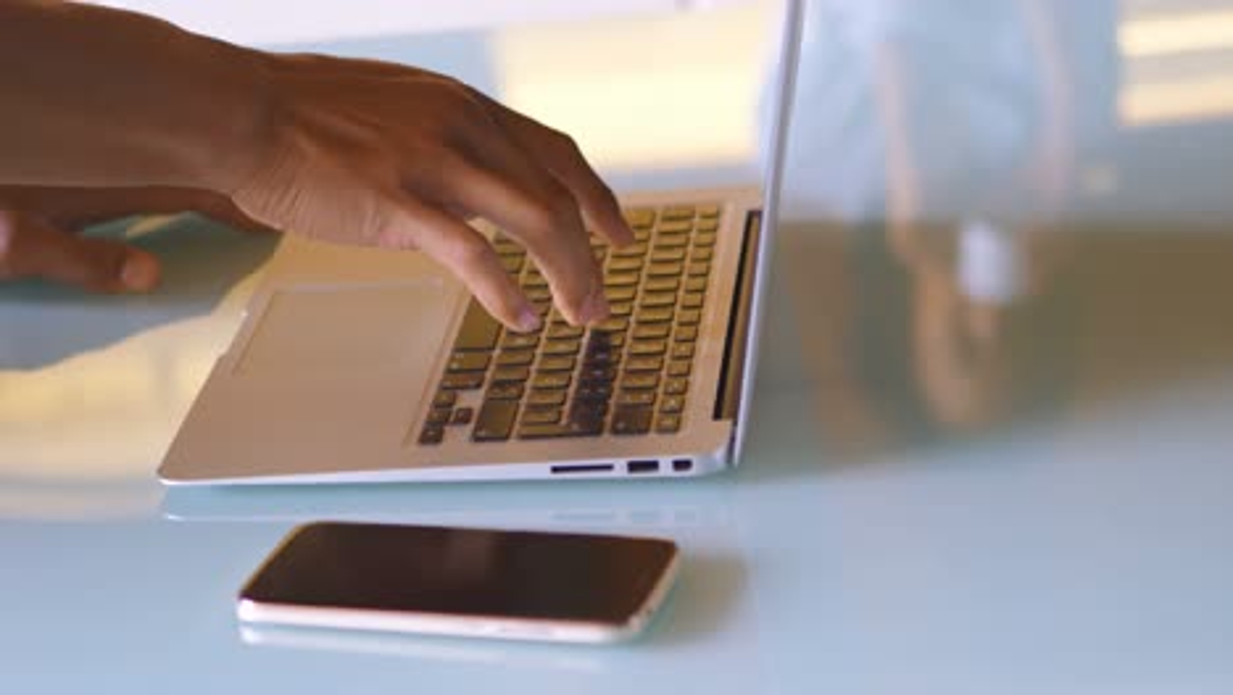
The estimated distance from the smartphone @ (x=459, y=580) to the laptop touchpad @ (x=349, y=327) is 0.25 m.
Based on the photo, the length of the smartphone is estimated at 0.15 m.
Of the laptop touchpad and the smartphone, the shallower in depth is the smartphone.
